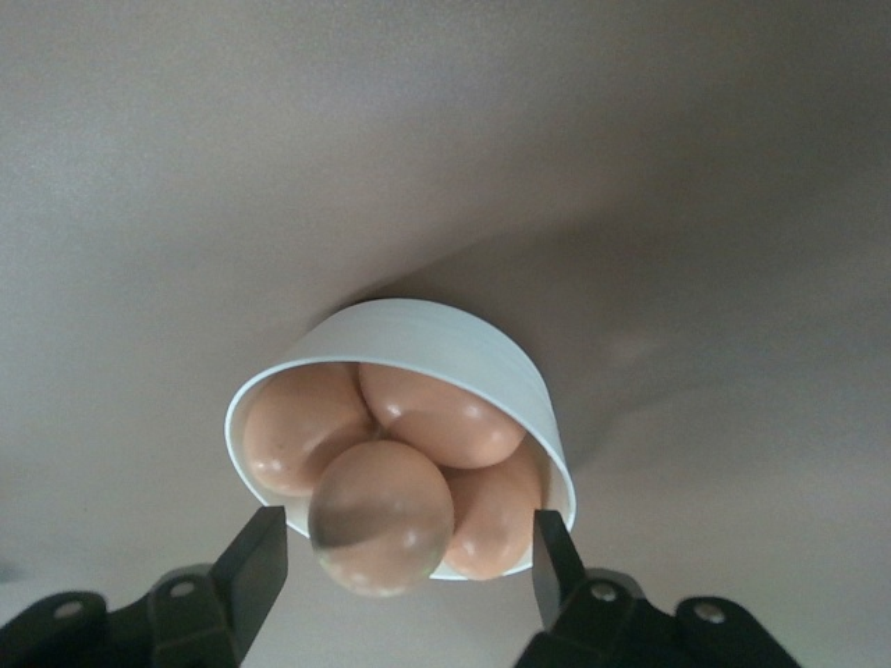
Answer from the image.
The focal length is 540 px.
Tell the distance of the fingers tips to the topmost egg. In inches, please. No need to be exact.
1
